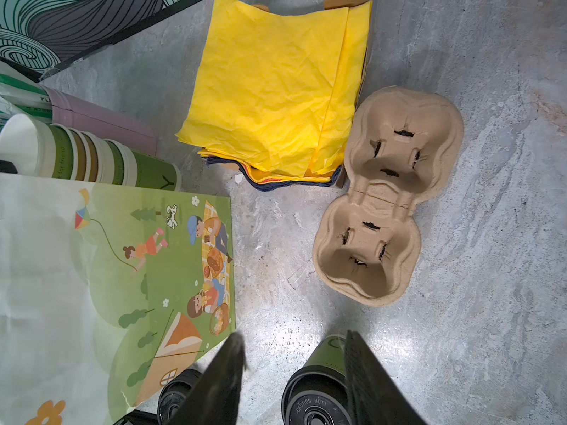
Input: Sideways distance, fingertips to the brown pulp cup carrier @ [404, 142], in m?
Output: Close to 0.134 m to the right.
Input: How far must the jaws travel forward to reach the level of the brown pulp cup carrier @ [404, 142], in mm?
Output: The brown pulp cup carrier @ [404, 142]: 225 mm.
